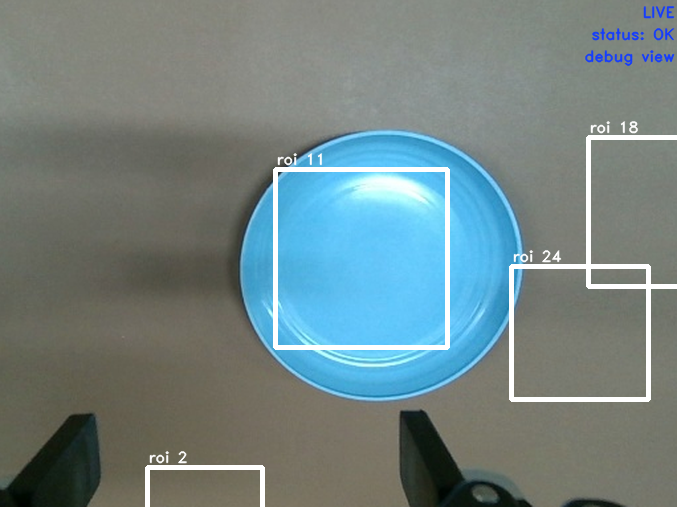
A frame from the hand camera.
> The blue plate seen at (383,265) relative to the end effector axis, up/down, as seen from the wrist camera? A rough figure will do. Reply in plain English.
Aligning the fingers with the blue plate seen at (383,265), as seen in the wrist camera, takes a vertical move of 0.01 m up.
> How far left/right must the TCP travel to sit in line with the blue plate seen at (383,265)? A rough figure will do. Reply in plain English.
Compared with the fingertips, the blue plate seen at (383,265) sits off to the side by 0.09 m to the right.
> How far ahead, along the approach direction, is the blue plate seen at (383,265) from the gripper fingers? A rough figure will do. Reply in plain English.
The approach-axis offset between the TCP and the blue plate seen at (383,265) is 0.21 m.
